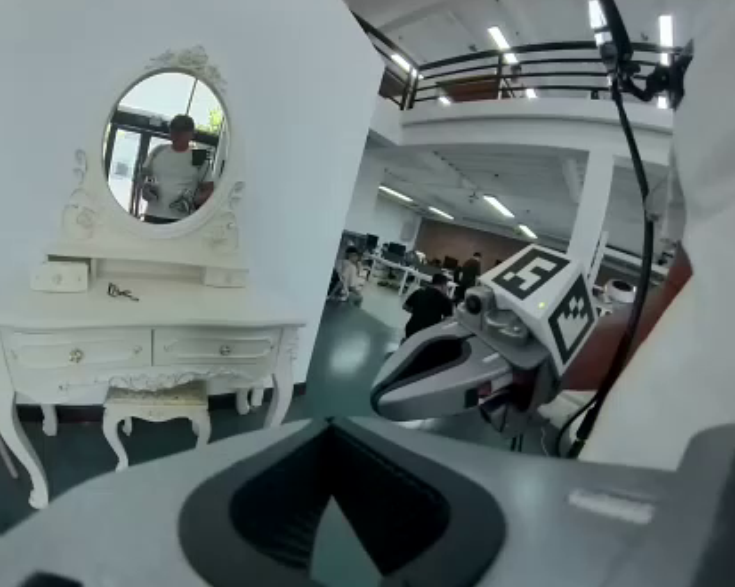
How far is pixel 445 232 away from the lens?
18.444ft

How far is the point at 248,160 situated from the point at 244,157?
25mm

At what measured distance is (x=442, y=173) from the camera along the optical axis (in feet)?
14.917

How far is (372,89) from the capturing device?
1.295 meters

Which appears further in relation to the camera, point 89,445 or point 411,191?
point 411,191

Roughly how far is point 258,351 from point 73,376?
562 mm

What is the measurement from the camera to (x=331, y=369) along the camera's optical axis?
2.214 metres

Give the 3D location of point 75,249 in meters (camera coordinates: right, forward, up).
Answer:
(-0.931, 0.557, 0.147)

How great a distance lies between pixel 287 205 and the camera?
1.181 meters

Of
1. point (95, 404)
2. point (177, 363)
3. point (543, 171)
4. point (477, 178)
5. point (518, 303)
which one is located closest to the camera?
point (518, 303)

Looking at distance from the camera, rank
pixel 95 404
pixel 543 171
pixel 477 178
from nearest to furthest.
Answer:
pixel 95 404 < pixel 543 171 < pixel 477 178

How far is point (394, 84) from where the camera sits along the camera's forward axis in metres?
3.400

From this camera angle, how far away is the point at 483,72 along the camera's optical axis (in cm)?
290.4

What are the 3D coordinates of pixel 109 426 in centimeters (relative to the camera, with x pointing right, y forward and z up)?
(-87.5, 61.5, -47.7)

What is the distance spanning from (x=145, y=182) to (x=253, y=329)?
2.353 ft

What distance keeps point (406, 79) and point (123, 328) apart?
446.6 centimetres

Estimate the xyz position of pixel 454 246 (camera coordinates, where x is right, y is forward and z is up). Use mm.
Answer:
(1842, 5619, 982)

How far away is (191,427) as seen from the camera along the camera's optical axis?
1097 mm

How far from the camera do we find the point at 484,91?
2.926 m

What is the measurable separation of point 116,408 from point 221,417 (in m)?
0.686

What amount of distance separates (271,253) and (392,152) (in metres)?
3.505

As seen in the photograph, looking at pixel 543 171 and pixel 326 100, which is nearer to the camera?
pixel 326 100

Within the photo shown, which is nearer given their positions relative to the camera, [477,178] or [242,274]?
[242,274]
